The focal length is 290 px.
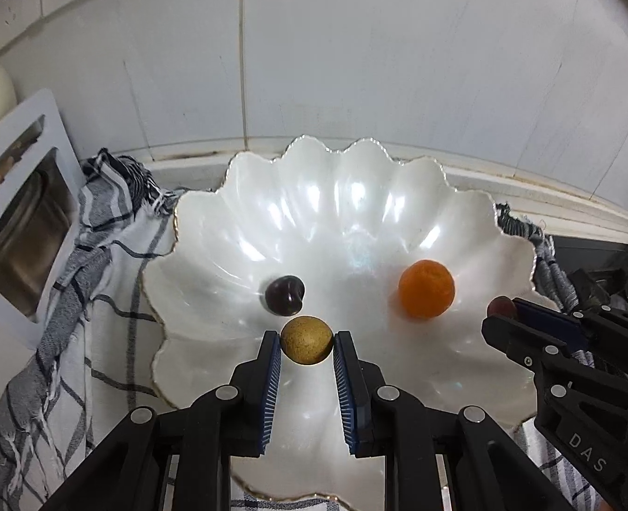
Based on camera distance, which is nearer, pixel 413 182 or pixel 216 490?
pixel 216 490

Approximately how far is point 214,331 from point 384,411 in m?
0.128

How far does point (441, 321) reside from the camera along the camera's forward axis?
0.683 ft

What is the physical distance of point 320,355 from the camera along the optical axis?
10.8cm

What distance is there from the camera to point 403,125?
25.7 cm

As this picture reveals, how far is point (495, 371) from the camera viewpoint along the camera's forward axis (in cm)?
16.4

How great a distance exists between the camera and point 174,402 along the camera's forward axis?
104 mm

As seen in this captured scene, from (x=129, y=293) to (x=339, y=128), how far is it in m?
0.245

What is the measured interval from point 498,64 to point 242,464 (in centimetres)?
36.4

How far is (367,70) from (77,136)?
301 mm

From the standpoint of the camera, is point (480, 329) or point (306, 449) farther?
point (480, 329)

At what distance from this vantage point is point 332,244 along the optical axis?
245 mm

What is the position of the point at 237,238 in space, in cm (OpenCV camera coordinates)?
(-5.7, -1.3, 20.9)

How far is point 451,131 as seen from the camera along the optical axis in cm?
26.1

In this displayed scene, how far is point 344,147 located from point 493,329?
0.716 feet

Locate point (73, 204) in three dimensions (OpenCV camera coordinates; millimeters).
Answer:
(-247, -56, 214)

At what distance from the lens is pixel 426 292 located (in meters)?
0.191

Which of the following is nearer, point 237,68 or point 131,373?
point 131,373

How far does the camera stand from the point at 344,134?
0.265m

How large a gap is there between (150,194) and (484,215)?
12.48 inches

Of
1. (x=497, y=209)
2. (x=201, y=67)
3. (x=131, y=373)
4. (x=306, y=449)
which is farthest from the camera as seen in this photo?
(x=497, y=209)

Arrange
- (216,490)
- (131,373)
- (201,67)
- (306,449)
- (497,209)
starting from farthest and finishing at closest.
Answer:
(497,209) > (201,67) > (131,373) > (306,449) > (216,490)

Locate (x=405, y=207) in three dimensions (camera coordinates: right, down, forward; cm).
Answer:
(8.7, -4.6, 26.1)
